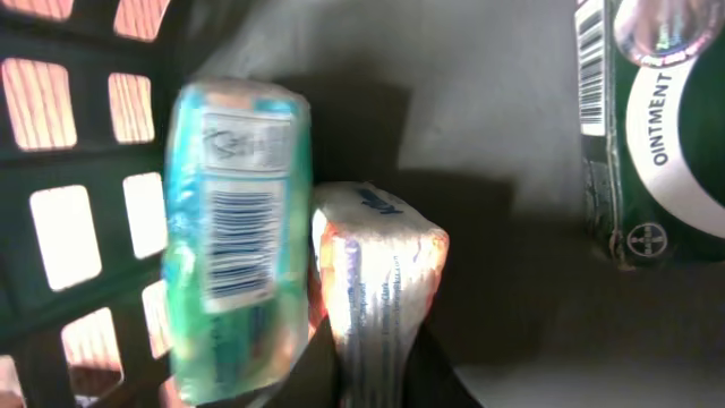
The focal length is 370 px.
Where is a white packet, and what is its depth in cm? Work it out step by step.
Pixel: (380, 282)
Edges: (324, 294), (434, 294)
Span in pixels = 434 − 324 = 110 px
Physical span ≈ 2.2 cm
Distance from the camera = focal length × physical span / span in pixels = 370 × 2.2 / 110 = 7.4 cm
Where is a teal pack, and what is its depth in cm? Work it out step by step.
Pixel: (232, 237)
Edges: (168, 241), (307, 243)
Span in pixels = √((307 − 168)² + (243 − 241)²) = 139 px
Physical span ≈ 3.2 cm
Distance from the camera = focal length × physical span / span in pixels = 370 × 3.2 / 139 = 8.5 cm
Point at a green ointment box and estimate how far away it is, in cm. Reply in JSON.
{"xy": [656, 125], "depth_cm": 7.6}
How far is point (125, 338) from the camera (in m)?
0.11
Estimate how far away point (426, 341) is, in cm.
7.5
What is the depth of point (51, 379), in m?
0.09
